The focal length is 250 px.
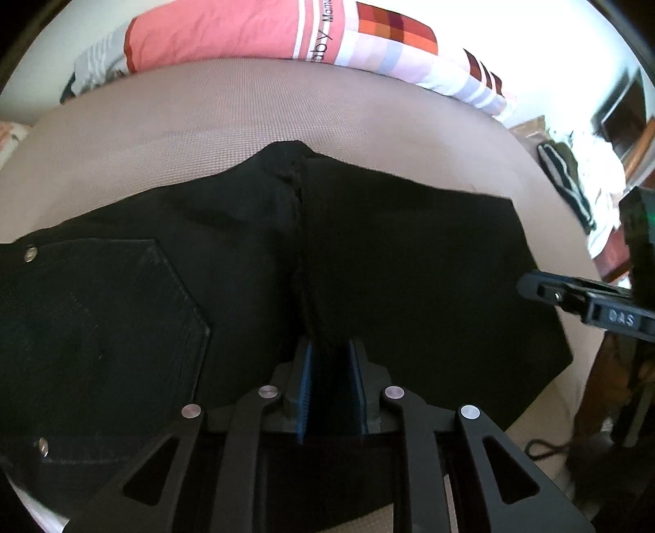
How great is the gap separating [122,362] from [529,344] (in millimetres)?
285

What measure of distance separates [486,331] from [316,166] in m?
0.166

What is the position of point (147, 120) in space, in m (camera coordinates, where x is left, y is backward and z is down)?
(0.194, -0.178, -0.168)

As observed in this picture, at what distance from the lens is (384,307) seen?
13.8cm

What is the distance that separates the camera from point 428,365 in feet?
0.434

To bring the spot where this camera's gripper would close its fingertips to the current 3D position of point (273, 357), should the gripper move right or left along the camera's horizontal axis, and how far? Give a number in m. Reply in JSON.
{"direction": "left", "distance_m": 0.026}

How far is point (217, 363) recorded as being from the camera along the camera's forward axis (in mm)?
103

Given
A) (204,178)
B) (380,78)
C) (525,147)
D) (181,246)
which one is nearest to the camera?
(181,246)

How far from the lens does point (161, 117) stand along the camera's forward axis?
0.601 ft

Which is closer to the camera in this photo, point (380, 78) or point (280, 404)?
point (280, 404)

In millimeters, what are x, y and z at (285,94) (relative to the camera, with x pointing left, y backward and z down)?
(52, -243, -220)

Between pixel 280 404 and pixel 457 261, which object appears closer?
pixel 280 404

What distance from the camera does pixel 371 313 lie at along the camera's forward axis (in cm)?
13.4

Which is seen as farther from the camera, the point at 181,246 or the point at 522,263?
the point at 522,263

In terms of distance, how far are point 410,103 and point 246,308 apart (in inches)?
16.05

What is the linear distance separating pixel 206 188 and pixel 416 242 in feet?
0.473

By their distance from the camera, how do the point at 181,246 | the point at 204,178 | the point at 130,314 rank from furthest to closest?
the point at 204,178, the point at 181,246, the point at 130,314

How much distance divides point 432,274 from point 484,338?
0.207 ft

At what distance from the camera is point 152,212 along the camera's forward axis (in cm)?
12.1

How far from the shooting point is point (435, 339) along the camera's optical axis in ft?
0.460

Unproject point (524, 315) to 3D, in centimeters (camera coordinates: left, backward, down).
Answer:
(-17.6, -17.3, 3.5)

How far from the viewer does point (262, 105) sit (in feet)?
0.727

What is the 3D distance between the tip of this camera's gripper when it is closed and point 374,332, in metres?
0.025

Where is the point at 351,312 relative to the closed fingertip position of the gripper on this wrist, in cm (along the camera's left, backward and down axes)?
(-1.3, 0.0, -1.6)

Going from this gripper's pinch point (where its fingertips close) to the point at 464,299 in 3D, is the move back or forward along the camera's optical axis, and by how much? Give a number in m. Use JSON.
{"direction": "forward", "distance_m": 0.028}

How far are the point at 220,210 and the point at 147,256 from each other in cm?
5.1

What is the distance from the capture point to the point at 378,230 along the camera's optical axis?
0.514ft
